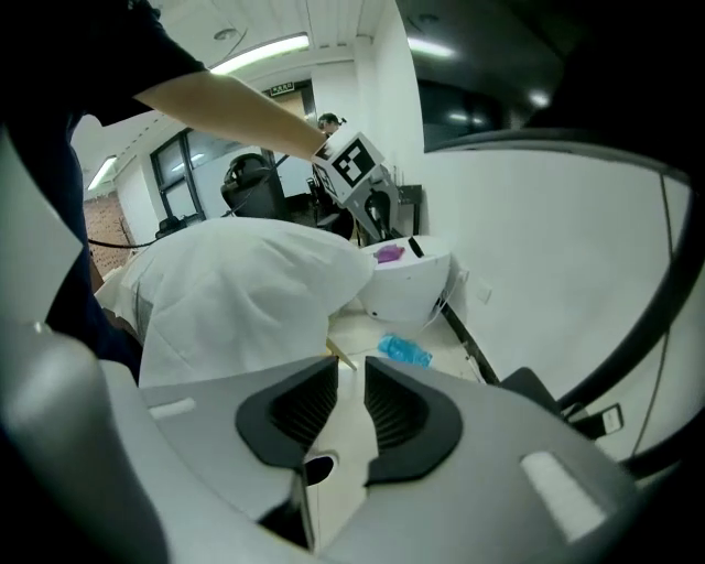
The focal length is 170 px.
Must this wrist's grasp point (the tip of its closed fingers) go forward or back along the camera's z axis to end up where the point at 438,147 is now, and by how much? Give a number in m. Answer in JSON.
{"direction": "forward", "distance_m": 0.153}

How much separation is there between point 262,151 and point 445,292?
3.152 metres

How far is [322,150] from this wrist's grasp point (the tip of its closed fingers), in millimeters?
259

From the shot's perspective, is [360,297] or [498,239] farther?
[360,297]

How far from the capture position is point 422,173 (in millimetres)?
1097

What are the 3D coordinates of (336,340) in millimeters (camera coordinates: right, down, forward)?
(-116, 445, 1092)

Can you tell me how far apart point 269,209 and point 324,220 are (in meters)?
0.376

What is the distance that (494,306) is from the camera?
2.132ft

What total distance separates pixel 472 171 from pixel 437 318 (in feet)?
3.129

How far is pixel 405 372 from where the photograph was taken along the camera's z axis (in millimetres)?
82

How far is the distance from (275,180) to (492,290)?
1137 mm

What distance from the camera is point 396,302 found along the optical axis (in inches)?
40.34

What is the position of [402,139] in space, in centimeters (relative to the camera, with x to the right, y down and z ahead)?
(45.0, -125.5, 123.8)

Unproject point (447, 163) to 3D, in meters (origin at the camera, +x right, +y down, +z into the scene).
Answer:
(0.549, -0.657, 0.783)

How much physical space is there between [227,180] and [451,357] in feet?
5.155

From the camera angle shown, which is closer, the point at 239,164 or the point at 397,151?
the point at 239,164

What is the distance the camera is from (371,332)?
44.00 inches

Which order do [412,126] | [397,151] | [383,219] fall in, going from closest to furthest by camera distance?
[383,219]
[412,126]
[397,151]

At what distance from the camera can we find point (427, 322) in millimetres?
1104

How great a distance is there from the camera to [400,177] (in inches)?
60.26

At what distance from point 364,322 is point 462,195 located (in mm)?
1031

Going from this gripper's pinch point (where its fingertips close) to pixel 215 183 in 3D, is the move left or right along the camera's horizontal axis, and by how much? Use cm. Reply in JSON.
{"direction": "left", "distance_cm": 246.5}

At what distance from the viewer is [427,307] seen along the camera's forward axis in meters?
1.061

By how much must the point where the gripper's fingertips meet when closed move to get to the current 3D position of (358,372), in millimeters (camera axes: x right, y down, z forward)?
(36, 504, 770)

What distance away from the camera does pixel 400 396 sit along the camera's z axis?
7.2 cm

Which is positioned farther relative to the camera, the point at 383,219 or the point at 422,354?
the point at 422,354

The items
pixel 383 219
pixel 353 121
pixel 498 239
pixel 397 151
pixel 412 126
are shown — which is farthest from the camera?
pixel 353 121
